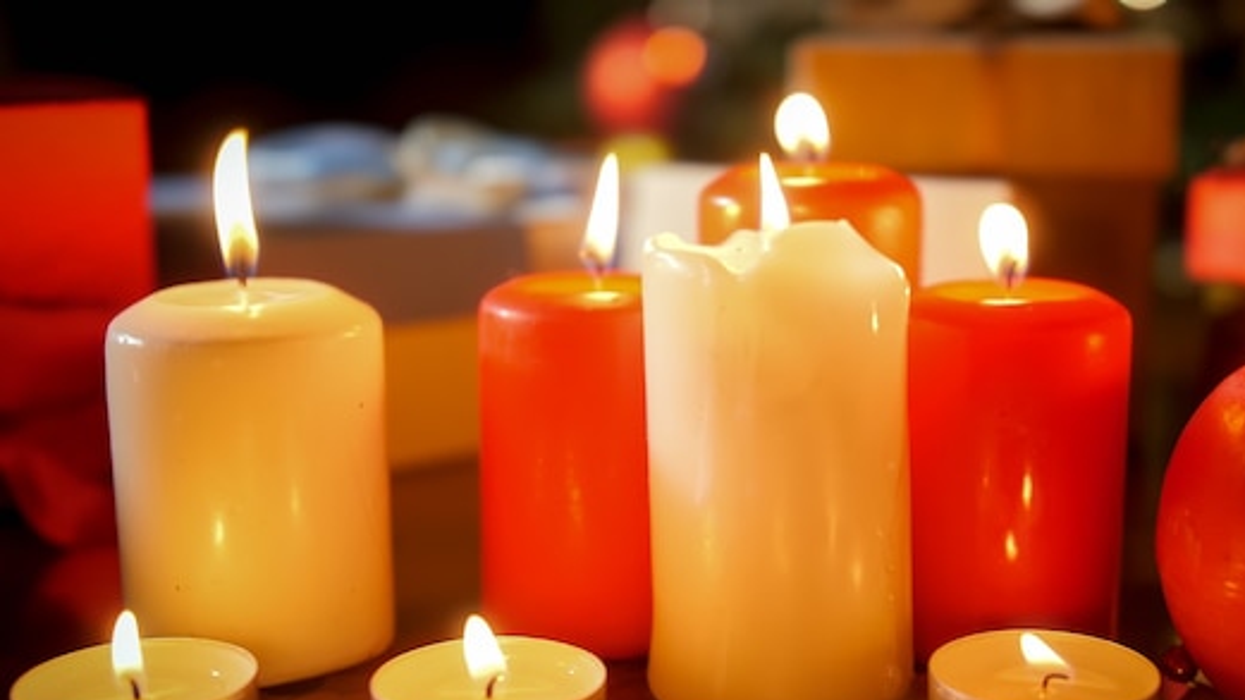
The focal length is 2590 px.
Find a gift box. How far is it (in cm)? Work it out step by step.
Position in the image: (1021, 130)
Edges: (792, 48), (1164, 182)
Size in pixels = √((1164 − 792)² + (182 − 48)²) = 395 px
Real size ≈ 12.2 cm
Depth = focal length × real size ÷ size in pixels = 2590 × 12.2 ÷ 395 = 80.0 cm
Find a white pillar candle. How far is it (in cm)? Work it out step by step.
Position in the image: (254, 469)
Edges: (221, 216), (292, 679)
Size in pixels = √((292 − 221)² + (679 − 216)²) = 468 px
Real size ≈ 9.4 cm
Depth = focal length × real size ÷ size in pixels = 2590 × 9.4 ÷ 468 = 52.0 cm
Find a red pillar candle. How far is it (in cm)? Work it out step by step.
Position in the image: (565, 452)
Edges: (574, 643), (608, 161)
Size in pixels = √((608 − 574)² + (643 − 161)²) = 483 px
Real size ≈ 9.8 cm
Depth = focal length × real size ÷ size in pixels = 2590 × 9.8 ÷ 483 = 52.6 cm
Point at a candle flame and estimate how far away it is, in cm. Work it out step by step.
Position in the image: (235, 206)
Edges: (230, 132), (240, 280)
Size in pixels = √((240 − 230)² + (280 − 132)²) = 148 px
Real size ≈ 3.1 cm
Depth = focal length × real size ÷ size in pixels = 2590 × 3.1 ÷ 148 = 54.2 cm
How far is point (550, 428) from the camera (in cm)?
52.2
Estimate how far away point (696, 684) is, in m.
0.498
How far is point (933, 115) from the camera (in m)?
0.814
